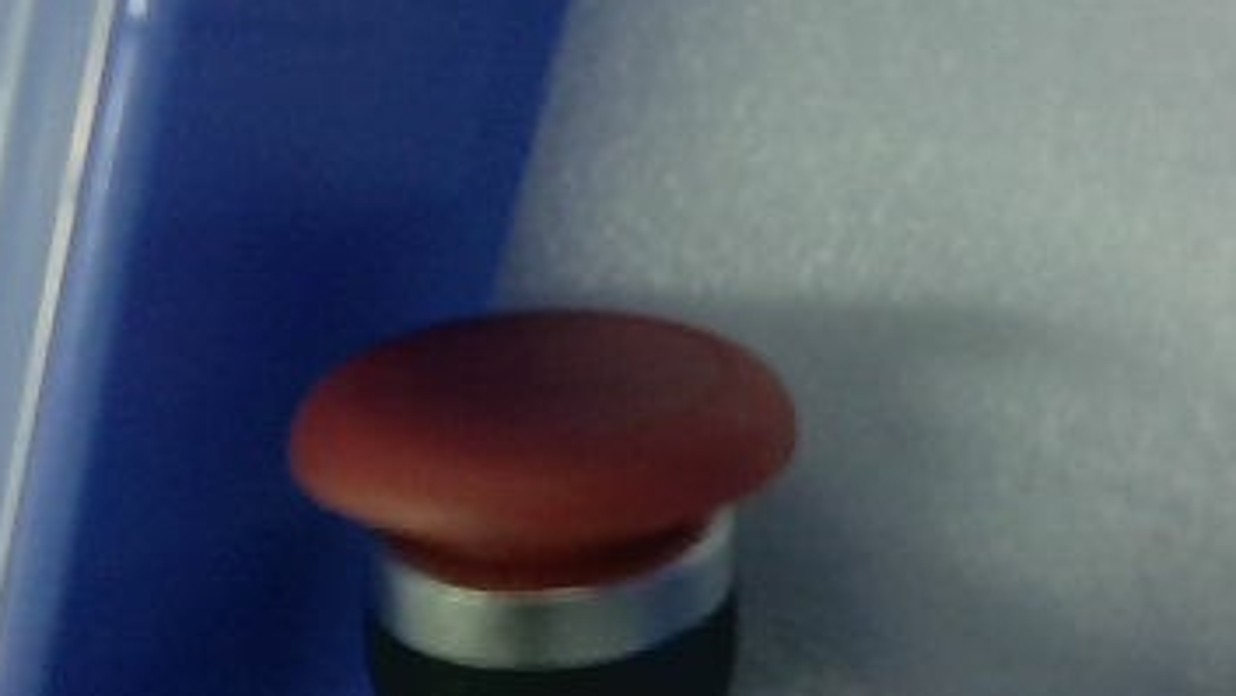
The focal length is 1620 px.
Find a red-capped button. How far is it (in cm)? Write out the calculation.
Location: (537, 445)
Edge pixels: (292, 451), (789, 451)
Size in the image = 789 - 292 = 497 px
Physical size ≈ 3.7 cm
Depth = focal length · physical size / size in the image = 1620 · 3.7 / 497 = 12.1 cm
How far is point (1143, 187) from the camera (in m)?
0.14
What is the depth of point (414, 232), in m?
0.14
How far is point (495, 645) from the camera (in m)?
0.12
